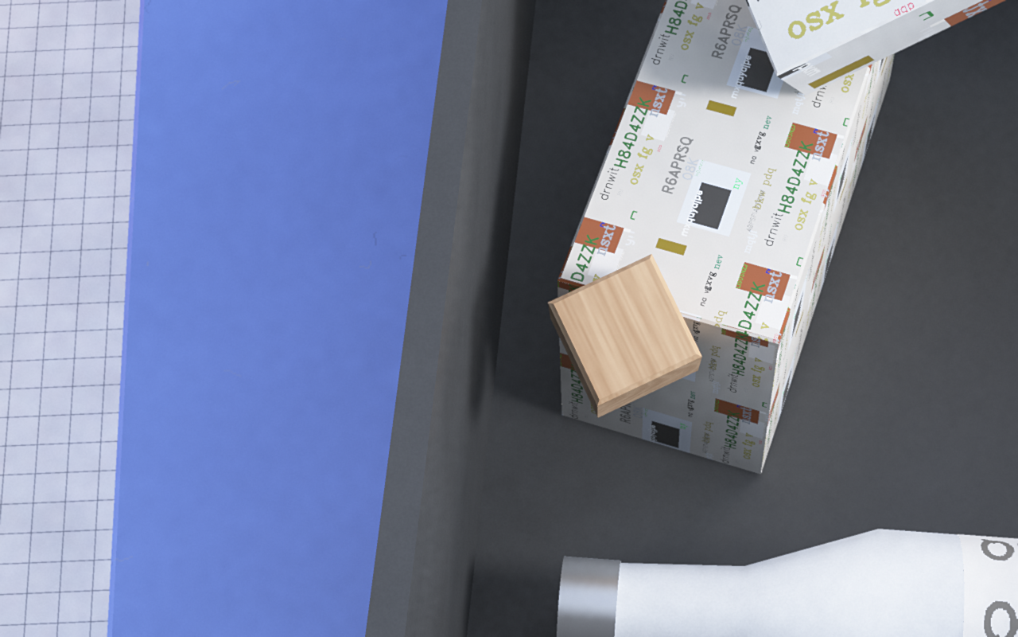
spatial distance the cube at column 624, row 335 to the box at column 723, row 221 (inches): 2.5
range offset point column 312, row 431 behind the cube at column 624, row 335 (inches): 4.7
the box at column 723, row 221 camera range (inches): 28.0
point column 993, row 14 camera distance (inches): 33.6
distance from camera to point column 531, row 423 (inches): 30.8
